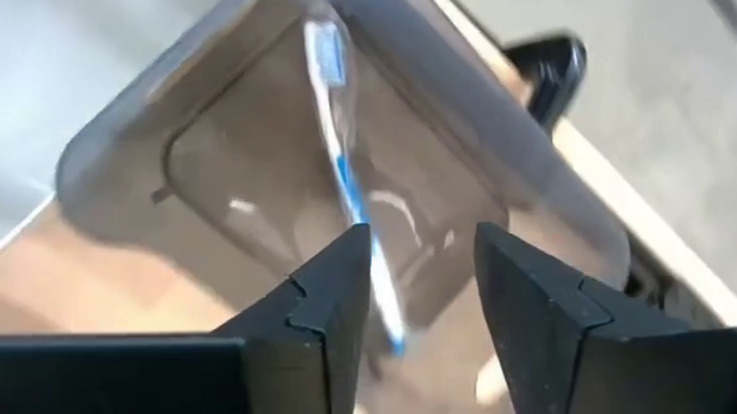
The gripper's remaining advance to be level with the grey bin @ column 207, row 189 is ten centimetres.
The gripper's remaining advance to be level with the blue toothbrush @ column 347, row 175 is eleven centimetres.
